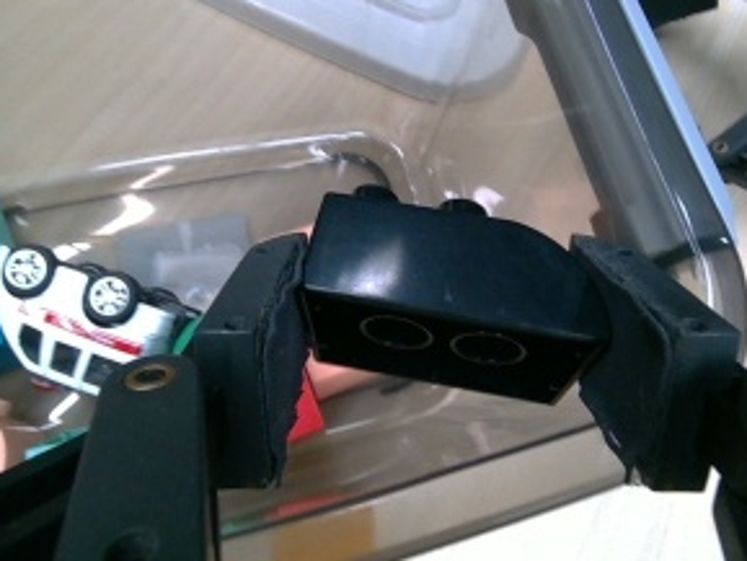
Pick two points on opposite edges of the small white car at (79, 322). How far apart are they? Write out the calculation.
Physical size ≈ 3.8 cm
Edge pixels: (60, 381), (98, 266)
Size in pixels = sqrt((98 - 60)^2 + (381 - 266)^2) = 121 px
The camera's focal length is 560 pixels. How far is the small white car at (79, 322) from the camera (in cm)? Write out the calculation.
Depth = focal length * physical size / size in pixels = 560 * 3.8 / 121 = 17.6 cm
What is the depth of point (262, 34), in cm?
26.8
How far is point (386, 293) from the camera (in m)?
0.084
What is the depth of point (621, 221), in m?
0.127
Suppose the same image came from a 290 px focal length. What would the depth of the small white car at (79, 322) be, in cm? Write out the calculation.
Depth = focal length * physical size / size in pixels = 290 * 3.8 / 121 = 9.1 cm
